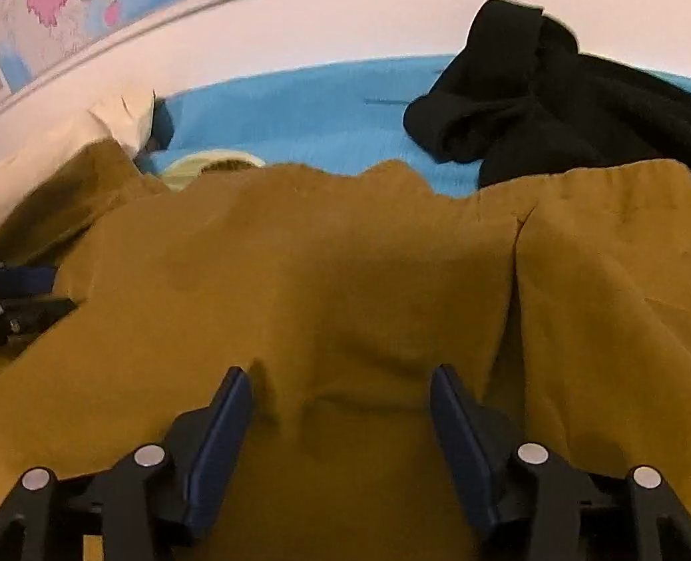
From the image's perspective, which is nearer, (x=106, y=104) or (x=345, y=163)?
(x=345, y=163)

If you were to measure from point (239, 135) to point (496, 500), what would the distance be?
1.338 ft

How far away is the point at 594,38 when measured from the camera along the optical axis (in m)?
0.239

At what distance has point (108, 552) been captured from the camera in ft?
0.151

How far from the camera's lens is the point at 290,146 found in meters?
0.303

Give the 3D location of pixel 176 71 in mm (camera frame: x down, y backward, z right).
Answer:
(-244, -399, -196)

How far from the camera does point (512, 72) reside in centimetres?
20.3

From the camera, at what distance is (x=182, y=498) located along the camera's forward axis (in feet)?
0.215

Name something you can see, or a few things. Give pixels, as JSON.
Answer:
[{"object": "black garment", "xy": [602, 124]}]

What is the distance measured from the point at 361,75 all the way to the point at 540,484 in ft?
1.133

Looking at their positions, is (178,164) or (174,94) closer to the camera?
(178,164)

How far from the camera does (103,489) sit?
2.57 inches

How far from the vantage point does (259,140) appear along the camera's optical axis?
1.279 feet

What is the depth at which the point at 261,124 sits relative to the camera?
1.258ft

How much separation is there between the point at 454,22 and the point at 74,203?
34.7 cm

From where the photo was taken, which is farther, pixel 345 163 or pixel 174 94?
pixel 174 94

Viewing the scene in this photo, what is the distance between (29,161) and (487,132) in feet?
1.406

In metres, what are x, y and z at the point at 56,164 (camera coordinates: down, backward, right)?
(-0.114, -0.312, -0.281)
